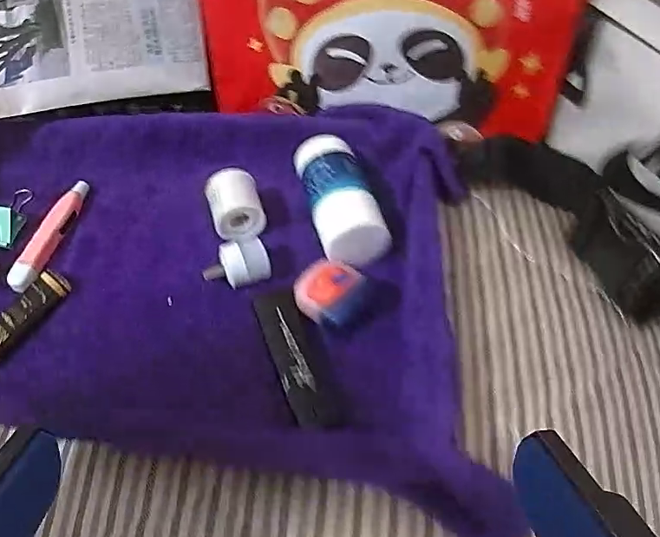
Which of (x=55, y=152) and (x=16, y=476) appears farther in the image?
(x=55, y=152)

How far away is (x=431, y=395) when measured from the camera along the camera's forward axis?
216mm

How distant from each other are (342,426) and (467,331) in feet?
0.290

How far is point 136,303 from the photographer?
0.279 m

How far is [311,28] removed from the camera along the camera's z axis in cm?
29.3

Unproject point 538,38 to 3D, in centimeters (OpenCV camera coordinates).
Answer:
(12.7, -13.7, 28.2)

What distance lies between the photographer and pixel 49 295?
0.269 m

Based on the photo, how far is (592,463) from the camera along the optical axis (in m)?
0.228

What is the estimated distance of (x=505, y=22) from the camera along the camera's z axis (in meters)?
0.277

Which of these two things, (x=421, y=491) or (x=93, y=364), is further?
(x=93, y=364)

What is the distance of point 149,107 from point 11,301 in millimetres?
164

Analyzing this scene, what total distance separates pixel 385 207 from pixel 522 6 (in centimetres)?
14.8

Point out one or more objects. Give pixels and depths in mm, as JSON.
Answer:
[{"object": "small white adapter", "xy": [245, 265], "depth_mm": 274}, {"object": "purple towel", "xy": [139, 348], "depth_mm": 261}, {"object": "blue label", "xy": [340, 199], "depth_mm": 281}, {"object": "dark brown tube", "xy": [15, 322], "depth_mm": 256}, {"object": "small white roll", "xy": [236, 200], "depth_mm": 290}, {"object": "black flat bar", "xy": [299, 361], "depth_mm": 247}]

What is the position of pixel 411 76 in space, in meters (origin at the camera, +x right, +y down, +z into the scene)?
(0.051, -0.118, 0.312)

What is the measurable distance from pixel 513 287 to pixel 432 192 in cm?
7.2

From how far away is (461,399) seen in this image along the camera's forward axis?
0.829ft

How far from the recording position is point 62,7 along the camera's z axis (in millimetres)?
286

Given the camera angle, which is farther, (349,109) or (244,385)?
(349,109)
